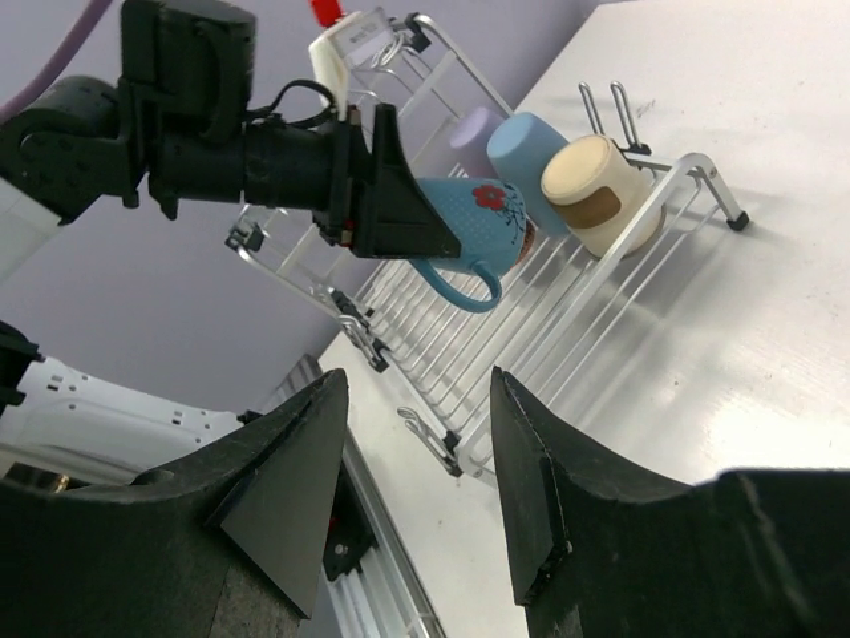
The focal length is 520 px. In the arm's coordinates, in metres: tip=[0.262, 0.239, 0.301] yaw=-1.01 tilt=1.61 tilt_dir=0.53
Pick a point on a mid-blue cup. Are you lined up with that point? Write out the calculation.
Mid-blue cup: pixel (523, 145)
Going straight down, the gripper lands at: (755, 595)
Offset right in the picture ~ -0.014 m
Offset up in the picture ~ 0.327 m
Picture right, in the arm's axes = (cos(yaw), sin(yaw)) = (cos(-1.01), sin(-1.01)) = (0.532, -0.847)
Picture up, in the arm's axes = (-sin(yaw), cos(yaw)) = (0.847, 0.532)
Move = offset right * picture right + offset up * picture up = -0.014 * (0.532, -0.847) + 0.327 * (0.847, 0.532) = (0.270, 0.186) m
Goal = tip + move = (0.262, 0.239) + (0.270, 0.186) = (0.532, 0.425) m
Length of the move = sqrt(0.270**2 + 0.186**2) = 0.328 m
Lined up (within 0.02 m)? 0.328 >= 0.02, so no
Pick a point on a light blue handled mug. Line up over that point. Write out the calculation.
Light blue handled mug: pixel (482, 212)
Going straight down, the gripper lands at: (755, 595)
Offset right in the picture ~ -0.052 m
Offset up in the picture ~ 0.248 m
Picture right, in the arm's axes = (cos(yaw), sin(yaw)) = (cos(-1.01), sin(-1.01)) = (0.532, -0.847)
Picture up, in the arm's axes = (-sin(yaw), cos(yaw)) = (0.847, 0.532)
Move = offset right * picture right + offset up * picture up = -0.052 * (0.532, -0.847) + 0.248 * (0.847, 0.532) = (0.182, 0.176) m
Goal = tip + move = (0.262, 0.239) + (0.182, 0.176) = (0.444, 0.415) m
Length of the move = sqrt(0.182**2 + 0.176**2) = 0.253 m
Lined up to begin with (within 0.02 m)? 0.253 >= 0.02, so no
